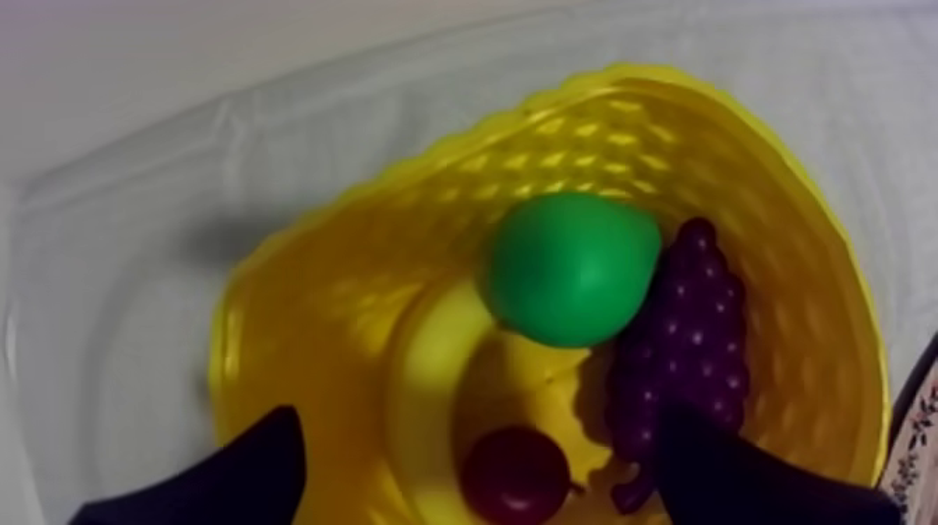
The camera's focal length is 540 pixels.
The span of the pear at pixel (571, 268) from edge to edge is 7cm.
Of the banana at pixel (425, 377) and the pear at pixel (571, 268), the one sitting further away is the banana.
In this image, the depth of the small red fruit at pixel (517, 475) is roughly 23cm.
